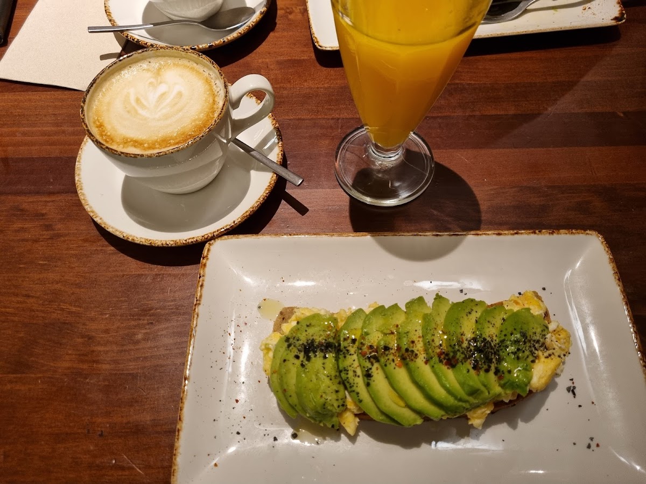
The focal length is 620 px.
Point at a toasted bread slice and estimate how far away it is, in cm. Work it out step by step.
Pixel: (481, 412)
Edge pixels: (264, 353), (566, 355)
Apparent size = √((566 - 264)² + (355 - 353)²) = 302 px
Physical size ≈ 18.4 cm
Distance from the camera = focal length · physical size / apparent size = 620 · 18.4 / 302 = 37.8 cm
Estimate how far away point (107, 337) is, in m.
0.415
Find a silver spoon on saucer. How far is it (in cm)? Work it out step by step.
Pixel: (210, 23)
Edge pixels: (88, 31), (252, 15)
Apparent size = √((252 - 88)² + (31 - 15)²) = 165 px
Physical size ≈ 14.5 cm
Distance from the camera = focal length · physical size / apparent size = 620 · 14.5 / 165 = 54.5 cm
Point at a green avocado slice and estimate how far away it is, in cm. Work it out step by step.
Pixel: (423, 359)
Edge pixels: (406, 303), (448, 415)
Apparent size = √((448 - 406)² + (415 - 303)²) = 120 px
Physical size ≈ 7.0 cm
Distance from the camera = focal length · physical size / apparent size = 620 · 7.0 / 120 = 36.2 cm
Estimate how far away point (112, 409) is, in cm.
39.1
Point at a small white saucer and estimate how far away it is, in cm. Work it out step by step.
Pixel: (184, 209)
Edge pixels: (87, 211), (275, 174)
Apparent size = √((275 - 87)² + (211 - 174)²) = 192 px
Physical size ≈ 14.0 cm
Distance from the camera = focal length · physical size / apparent size = 620 · 14.0 / 192 = 45.2 cm
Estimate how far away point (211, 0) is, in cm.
52.2
